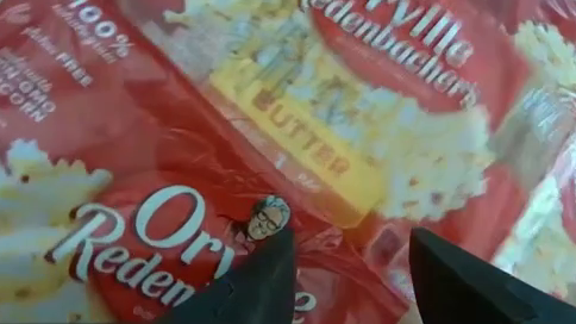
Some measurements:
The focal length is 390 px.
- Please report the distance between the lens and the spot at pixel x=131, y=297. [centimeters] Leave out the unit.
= 9.6
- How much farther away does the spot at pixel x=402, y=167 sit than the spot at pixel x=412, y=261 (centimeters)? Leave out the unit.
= 3.1
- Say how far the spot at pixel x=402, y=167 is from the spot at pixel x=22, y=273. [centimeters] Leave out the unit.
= 11.0
